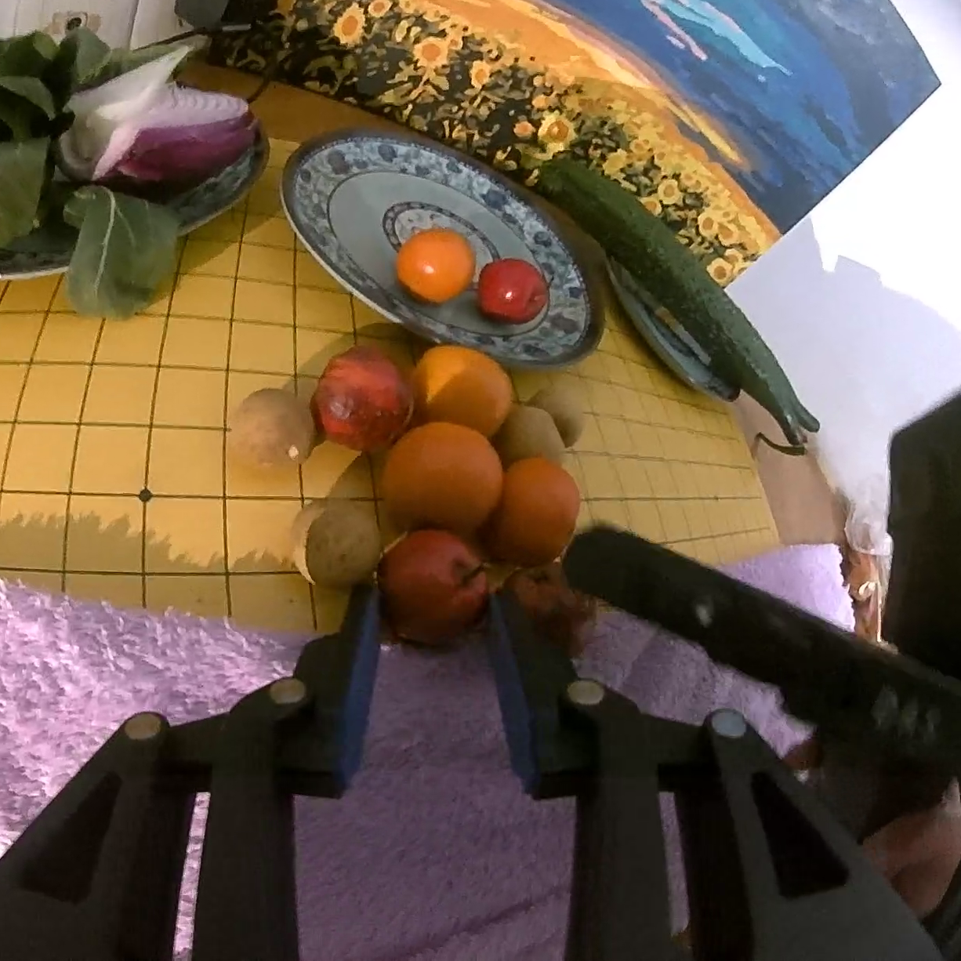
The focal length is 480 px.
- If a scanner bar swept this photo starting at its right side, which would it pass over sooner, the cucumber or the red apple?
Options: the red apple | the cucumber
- the cucumber
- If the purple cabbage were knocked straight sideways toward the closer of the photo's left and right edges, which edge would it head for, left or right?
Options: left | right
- left
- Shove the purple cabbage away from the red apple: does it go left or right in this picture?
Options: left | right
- left
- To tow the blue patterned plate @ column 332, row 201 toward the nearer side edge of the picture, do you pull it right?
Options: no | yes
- no
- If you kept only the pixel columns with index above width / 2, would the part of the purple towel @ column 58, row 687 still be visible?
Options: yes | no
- no
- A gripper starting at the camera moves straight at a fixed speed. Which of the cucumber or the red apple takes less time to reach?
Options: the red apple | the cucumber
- the red apple
